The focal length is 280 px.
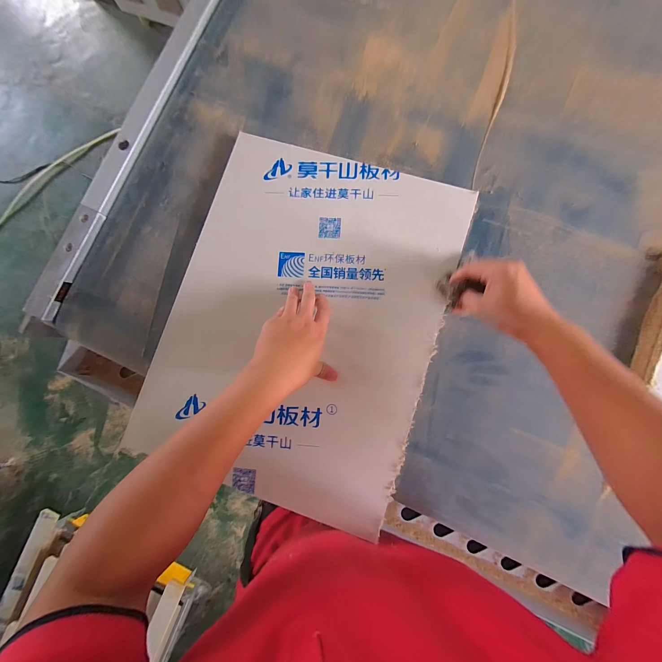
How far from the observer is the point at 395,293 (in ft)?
1.391

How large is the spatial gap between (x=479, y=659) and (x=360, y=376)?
0.282m

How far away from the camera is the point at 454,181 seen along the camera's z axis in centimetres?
45.8

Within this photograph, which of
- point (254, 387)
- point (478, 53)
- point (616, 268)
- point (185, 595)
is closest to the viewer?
point (254, 387)

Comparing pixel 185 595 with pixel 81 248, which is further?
pixel 185 595

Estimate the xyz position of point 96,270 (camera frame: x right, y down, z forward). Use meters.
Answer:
(-0.402, -0.104, 0.481)

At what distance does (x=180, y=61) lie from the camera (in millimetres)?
510

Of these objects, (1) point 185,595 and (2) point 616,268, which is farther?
(1) point 185,595

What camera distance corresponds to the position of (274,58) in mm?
498

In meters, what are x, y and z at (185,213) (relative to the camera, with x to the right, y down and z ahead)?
(-0.249, -0.201, 0.479)

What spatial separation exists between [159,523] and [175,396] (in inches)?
9.21

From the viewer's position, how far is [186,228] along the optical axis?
0.478m

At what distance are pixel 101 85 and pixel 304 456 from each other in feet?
7.540

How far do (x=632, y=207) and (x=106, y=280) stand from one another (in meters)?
0.856

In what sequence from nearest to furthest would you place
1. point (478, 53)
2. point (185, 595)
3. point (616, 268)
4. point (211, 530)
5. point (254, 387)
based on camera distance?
1. point (254, 387)
2. point (616, 268)
3. point (478, 53)
4. point (185, 595)
5. point (211, 530)

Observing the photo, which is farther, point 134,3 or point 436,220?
point 134,3

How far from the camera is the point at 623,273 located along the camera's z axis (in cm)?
42.4

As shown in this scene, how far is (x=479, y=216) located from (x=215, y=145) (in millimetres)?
462

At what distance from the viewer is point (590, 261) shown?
1.407ft

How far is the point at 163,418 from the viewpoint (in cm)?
44.5

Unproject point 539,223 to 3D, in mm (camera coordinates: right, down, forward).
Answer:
(326, -169, 439)

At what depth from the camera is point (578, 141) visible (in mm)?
453

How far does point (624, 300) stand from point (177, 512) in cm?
64.3
